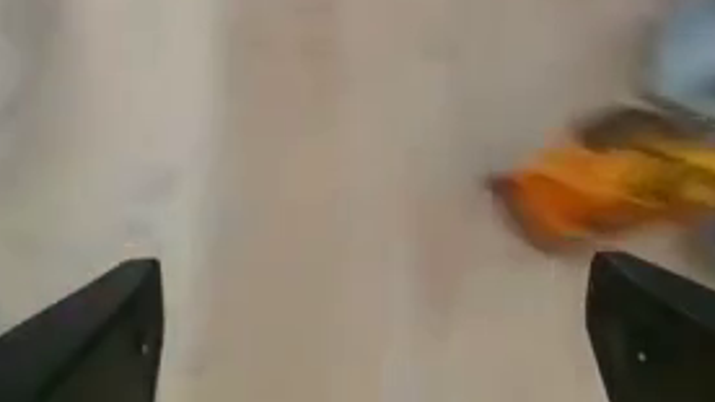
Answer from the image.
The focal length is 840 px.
Input: Say the depth of point (141, 42). (in millimeters) Write numbers in words.
Output: two hundred ninety-five millimetres
Input: Checking: how far is point (646, 348) from point (664, 16)? (in millimeters) Write numbers in words.
Output: three hundred millimetres
Input: Could you tell me how far apart point (433, 312) and point (436, 32) really are? (in millimeters) Write numbers in words.
Output: one hundred eight millimetres
Input: In this picture, how far from the camera is point (402, 302)? (in millimeters) Write numbers in words.
Output: three hundred seven millimetres
Input: Give me the direct distance from point (3, 128) to point (402, 302). (in millimeters) Write numbers in words.
Output: one hundred fifty-two millimetres
Input: Say which is nearer to the lens: point (436, 32) or point (3, 128).
Output: point (3, 128)
Input: what is distance of point (646, 348) to the camera
(in millimeters) Write numbers in words.
Output: ninety-five millimetres
Input: Please report the distance between the lens and point (664, 16). (in millimeters) Write numbers in words.
Output: three hundred sixty-two millimetres
